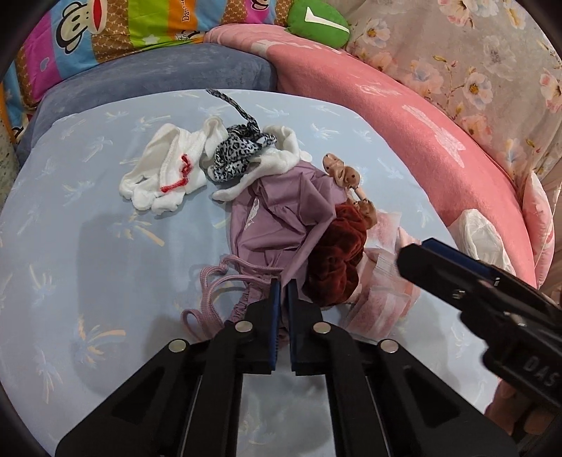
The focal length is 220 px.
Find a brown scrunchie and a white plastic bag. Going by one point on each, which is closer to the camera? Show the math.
Brown scrunchie: at (332, 280), depth ~ 13.4 cm
White plastic bag: at (467, 229), depth ~ 26.1 cm
Compare the depths: 13.4 < 26.1
Answer: brown scrunchie
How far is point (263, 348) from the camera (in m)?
0.070
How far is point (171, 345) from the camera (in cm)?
6.3
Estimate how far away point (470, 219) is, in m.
0.282
